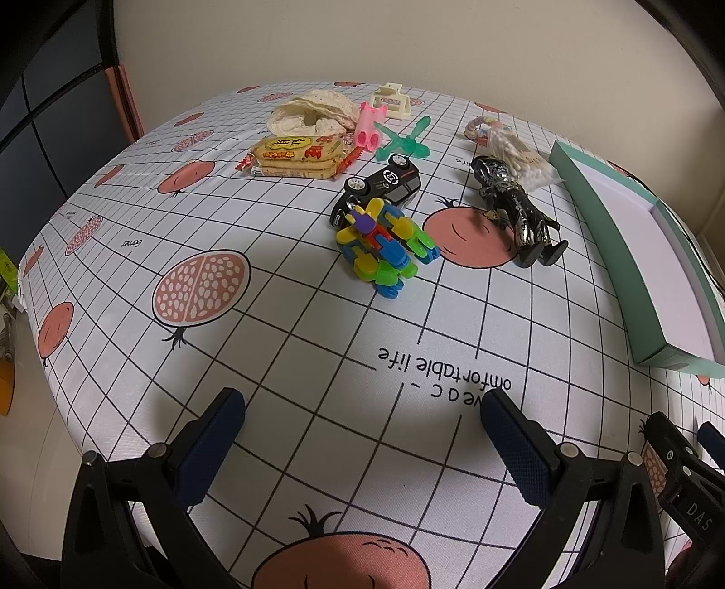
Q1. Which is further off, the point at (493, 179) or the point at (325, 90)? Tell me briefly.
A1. The point at (325, 90) is the farther one.

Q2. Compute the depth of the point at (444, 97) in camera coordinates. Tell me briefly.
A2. The camera is 39.1 centimeters from the point at (444, 97).

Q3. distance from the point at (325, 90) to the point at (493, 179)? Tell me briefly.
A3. Roughly 23.9 centimeters.

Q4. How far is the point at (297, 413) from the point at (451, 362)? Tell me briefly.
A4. Around 7.4 centimeters.

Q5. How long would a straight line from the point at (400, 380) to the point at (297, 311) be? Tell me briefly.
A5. roughly 6.2 centimeters

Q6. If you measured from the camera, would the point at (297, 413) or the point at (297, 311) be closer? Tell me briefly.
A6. the point at (297, 413)

